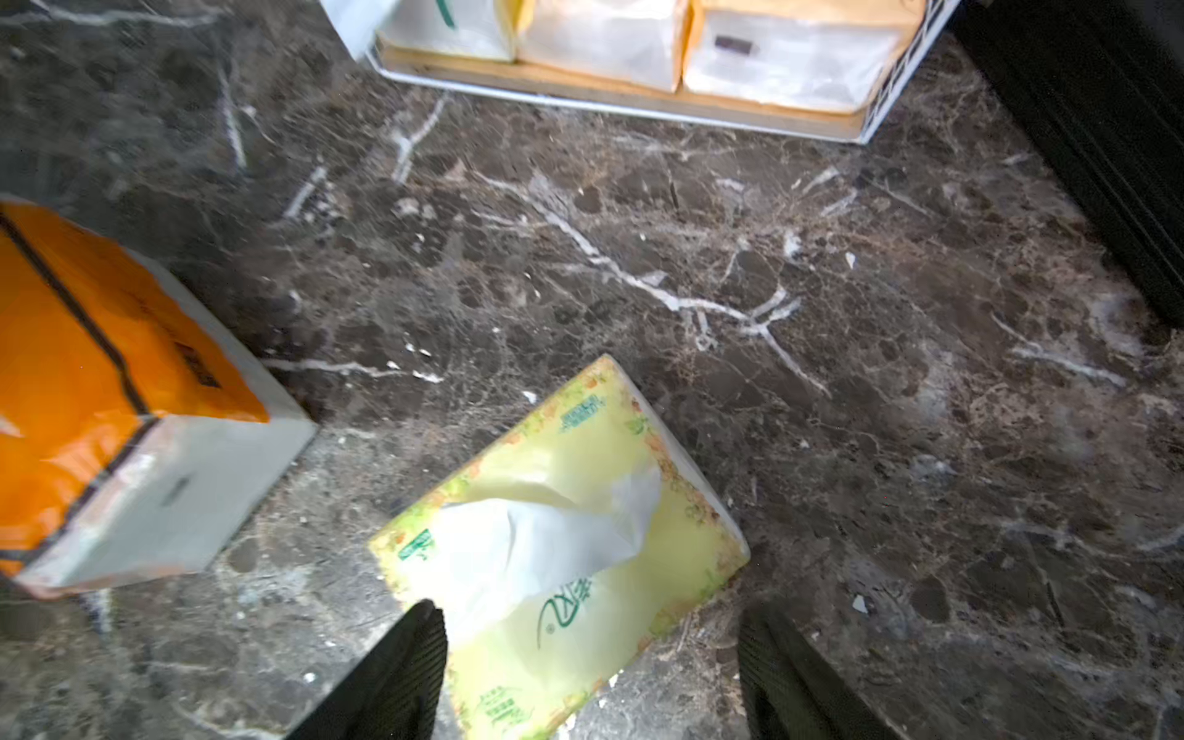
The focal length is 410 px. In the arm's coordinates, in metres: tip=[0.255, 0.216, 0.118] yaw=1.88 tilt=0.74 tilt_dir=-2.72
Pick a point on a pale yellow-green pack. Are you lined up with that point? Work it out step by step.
Pale yellow-green pack: pixel (524, 674)
Where the gripper would land if it went straight down: (602, 579)
Offset right in the picture ≈ -0.027 m
Offset up in the picture ≈ -0.029 m
Picture right, in the arm's axes = (cos(yaw), sin(yaw)) = (cos(1.88), sin(1.88)) = (-0.304, 0.953)
Picture up, in the arm's axes = (-sin(yaw), cos(yaw)) = (-0.953, -0.304)
Move = offset right × picture right + offset up × picture up = -0.027 × (-0.304, 0.953) + (-0.029) × (-0.953, -0.304) = (0.036, -0.017) m
New position = tip + move = (0.255, 0.216) + (0.036, -0.017) = (0.291, 0.199) m
Length of the move = √(0.036² + (-0.017)²) = 0.040 m
Lined up (within 0.02 m)? 0.040 ≥ 0.02, so no
